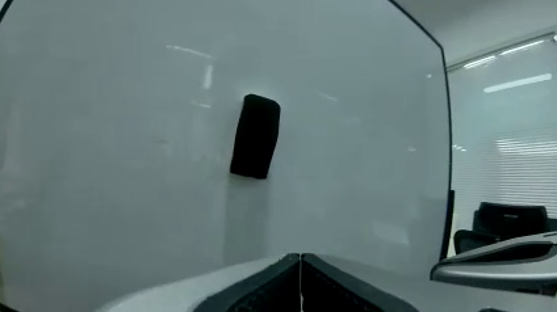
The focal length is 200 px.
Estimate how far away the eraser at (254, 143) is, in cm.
27.3
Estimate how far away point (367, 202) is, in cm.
37.7
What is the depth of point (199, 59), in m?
0.241
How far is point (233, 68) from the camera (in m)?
0.264
